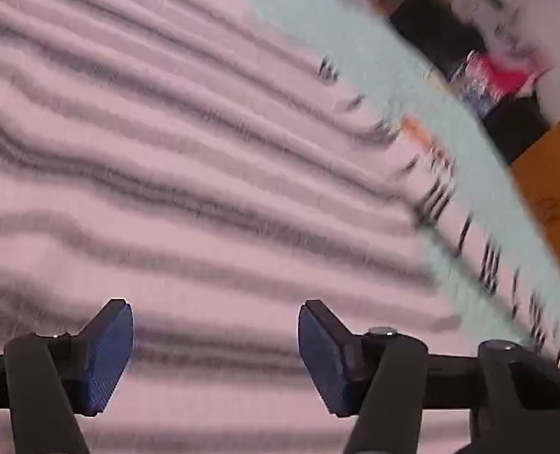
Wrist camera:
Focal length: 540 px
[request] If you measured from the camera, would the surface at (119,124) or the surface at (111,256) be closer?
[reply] the surface at (111,256)
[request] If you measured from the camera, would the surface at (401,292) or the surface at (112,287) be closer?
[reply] the surface at (112,287)
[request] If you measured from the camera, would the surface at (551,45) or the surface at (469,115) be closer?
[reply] the surface at (469,115)
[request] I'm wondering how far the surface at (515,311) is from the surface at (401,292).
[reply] about 9.2 inches
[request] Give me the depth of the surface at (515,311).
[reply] about 20.8 inches
